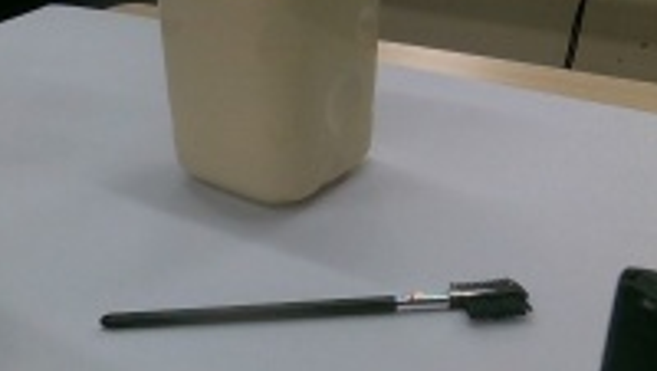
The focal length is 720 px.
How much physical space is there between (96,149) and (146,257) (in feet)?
0.406

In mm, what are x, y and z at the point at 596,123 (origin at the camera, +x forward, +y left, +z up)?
(430, -142, 33)

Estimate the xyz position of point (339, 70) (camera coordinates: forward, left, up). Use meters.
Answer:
(0.331, -0.003, 0.051)

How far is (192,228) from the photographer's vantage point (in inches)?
13.06

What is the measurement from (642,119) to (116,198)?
28.8cm

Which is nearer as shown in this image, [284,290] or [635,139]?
[284,290]

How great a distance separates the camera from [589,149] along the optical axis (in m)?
0.401

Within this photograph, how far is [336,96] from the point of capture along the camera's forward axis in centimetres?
33.6

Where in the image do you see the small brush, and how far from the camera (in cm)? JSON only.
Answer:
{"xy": [320, 306], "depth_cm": 27.6}

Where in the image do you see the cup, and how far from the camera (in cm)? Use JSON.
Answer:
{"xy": [274, 60], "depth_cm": 30.4}

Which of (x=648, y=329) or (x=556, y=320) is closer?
(x=648, y=329)

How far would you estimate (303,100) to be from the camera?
1.046ft

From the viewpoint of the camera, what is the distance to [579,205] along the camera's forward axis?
35.2cm

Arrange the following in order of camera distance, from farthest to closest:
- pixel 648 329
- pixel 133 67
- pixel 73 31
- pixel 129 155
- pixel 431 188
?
pixel 73 31, pixel 133 67, pixel 129 155, pixel 431 188, pixel 648 329

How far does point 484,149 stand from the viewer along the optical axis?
40.2cm

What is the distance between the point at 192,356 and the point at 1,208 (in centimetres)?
15.9

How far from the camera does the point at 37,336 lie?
0.849 feet

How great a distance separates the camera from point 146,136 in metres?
0.420

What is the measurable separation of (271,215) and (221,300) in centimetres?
6.9
